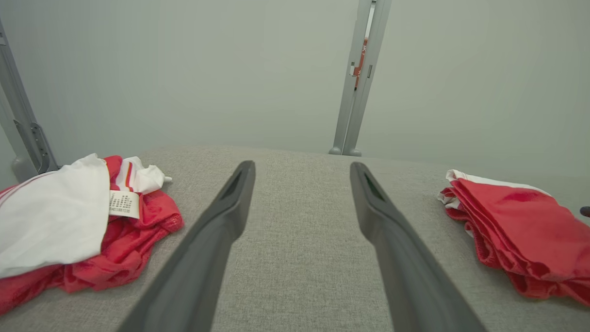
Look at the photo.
With pixel <404, 307> set to zero depth, pixel <175, 24> sits at 53.9 cm.
With pixel <232, 325> set to zero depth, pixel <196, 196> sits at 12.1 cm.
With pixel <139, 326> set to zero depth, pixel <54, 267> sits at 13.6 cm.
The actual distance between pixel <232, 325> and pixel <196, 196> is close to 16.7 cm.
Judging by eye, pixel <445, 89> is 66.8 cm from the camera.
